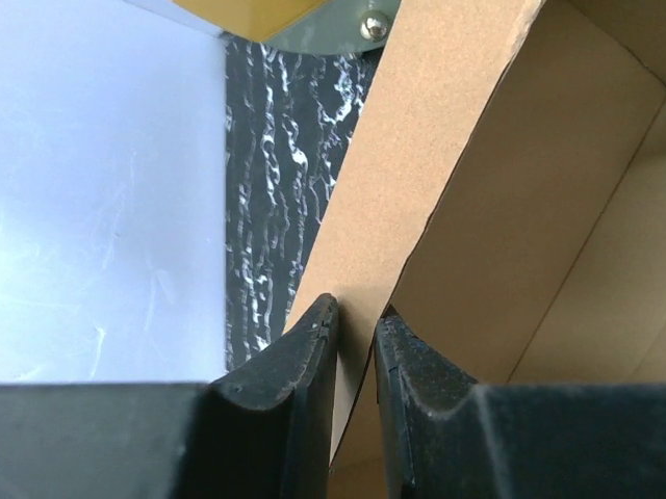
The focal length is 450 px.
the spot at (574, 329) z distance from camera: 26cm
closer one (the spot at (558, 90), the spot at (25, 155)): the spot at (558, 90)
range to the spot at (571, 154): 21cm
